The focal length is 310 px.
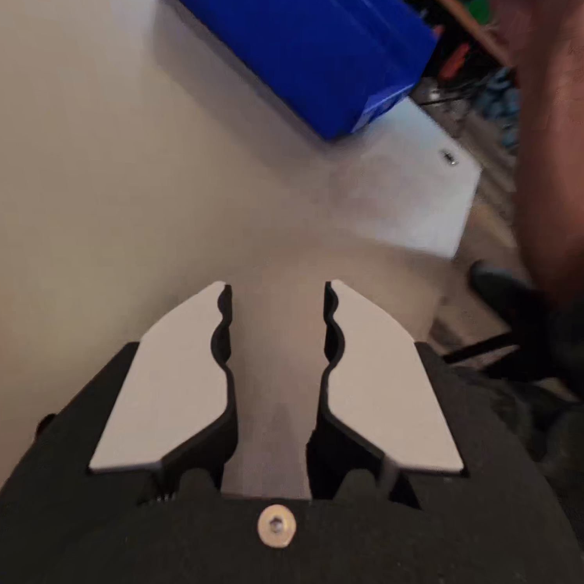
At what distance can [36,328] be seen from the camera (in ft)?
0.50

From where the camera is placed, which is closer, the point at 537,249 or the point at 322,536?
the point at 322,536

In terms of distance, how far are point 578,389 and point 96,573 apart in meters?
0.42

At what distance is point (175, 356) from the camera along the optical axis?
0.09 metres

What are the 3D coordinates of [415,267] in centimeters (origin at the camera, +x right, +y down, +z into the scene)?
(13.0, -2.5, 34.3)

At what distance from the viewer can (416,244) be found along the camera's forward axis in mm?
366

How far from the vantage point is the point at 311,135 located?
0.37 meters

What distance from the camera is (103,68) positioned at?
0.27 metres

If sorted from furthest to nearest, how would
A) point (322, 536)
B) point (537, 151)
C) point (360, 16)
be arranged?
point (360, 16) > point (537, 151) > point (322, 536)

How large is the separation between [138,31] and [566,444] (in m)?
0.53

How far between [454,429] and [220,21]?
0.45m

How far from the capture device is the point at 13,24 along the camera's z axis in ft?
0.79

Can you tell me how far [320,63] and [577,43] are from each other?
0.21 m

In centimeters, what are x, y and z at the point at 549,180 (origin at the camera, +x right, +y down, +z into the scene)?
(24.3, -10.4, 31.4)

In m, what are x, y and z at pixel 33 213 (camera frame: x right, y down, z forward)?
(-0.151, -0.045, 0.180)

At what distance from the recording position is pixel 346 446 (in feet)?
0.22

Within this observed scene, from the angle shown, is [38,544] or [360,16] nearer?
[38,544]

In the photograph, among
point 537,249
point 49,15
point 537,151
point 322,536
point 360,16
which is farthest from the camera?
point 360,16

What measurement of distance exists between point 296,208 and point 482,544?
27.5 centimetres

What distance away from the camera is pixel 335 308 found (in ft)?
0.35

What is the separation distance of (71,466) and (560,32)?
0.42 m

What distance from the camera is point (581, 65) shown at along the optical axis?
285 mm
